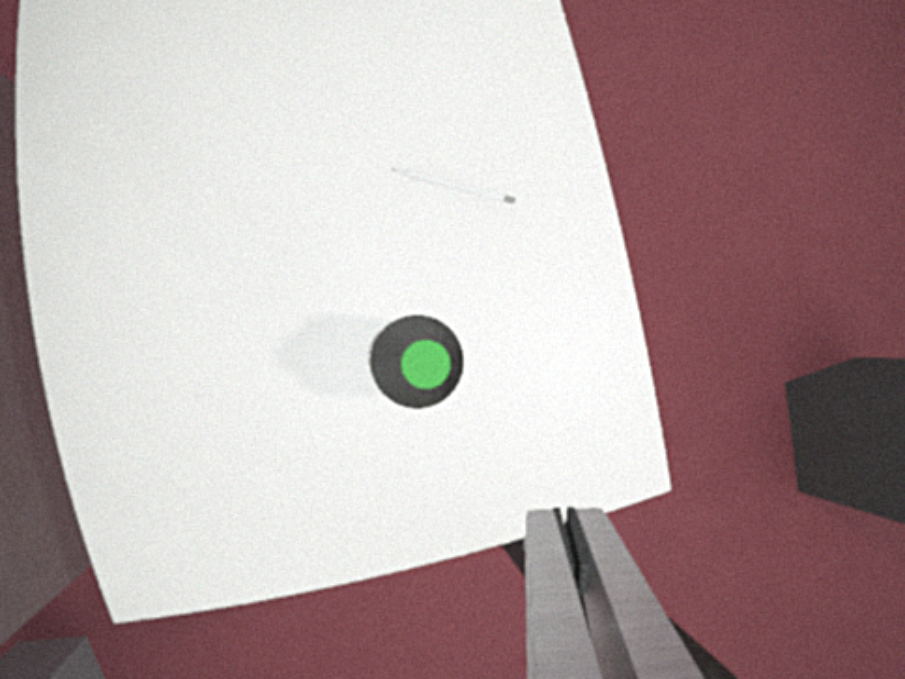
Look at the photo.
What lateral offset do the fingertips have to make up to be aligned with the bottle?
(A) left by 5.1 cm
(B) right by 5.1 cm
A
Would the bottle remain out ahead of the end effector after it moves 20 cm forward?
(A) Yes
(B) No
A
